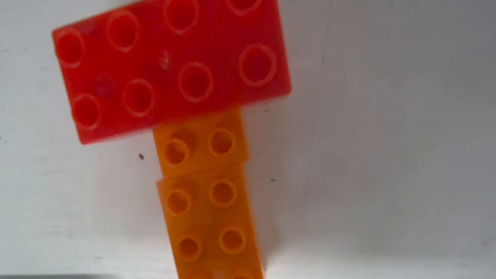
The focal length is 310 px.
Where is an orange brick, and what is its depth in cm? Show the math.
Pixel: (204, 202)
Edges: (171, 245), (253, 229)
Size in the image = sqrt((253 - 171)^2 + (245 - 229)^2) = 84 px
Physical size ≈ 3.0 cm
Depth = focal length * physical size / size in the image = 310 * 3.0 / 84 = 11.1 cm
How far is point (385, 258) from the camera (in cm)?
12.7
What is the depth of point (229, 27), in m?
0.080
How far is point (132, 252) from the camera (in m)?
0.141
